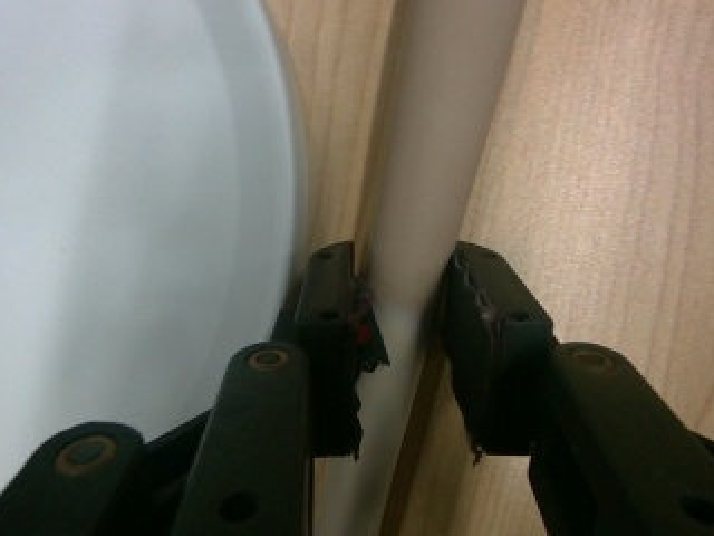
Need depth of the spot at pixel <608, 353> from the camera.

70 millimeters

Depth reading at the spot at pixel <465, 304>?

82 millimeters

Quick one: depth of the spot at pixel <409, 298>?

88 millimeters

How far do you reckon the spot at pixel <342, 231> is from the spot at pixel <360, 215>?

6 millimeters

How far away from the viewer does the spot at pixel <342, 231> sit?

114 millimeters

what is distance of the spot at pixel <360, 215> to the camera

113 millimeters

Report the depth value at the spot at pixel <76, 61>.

108 millimeters

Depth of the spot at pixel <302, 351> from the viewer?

72 millimeters

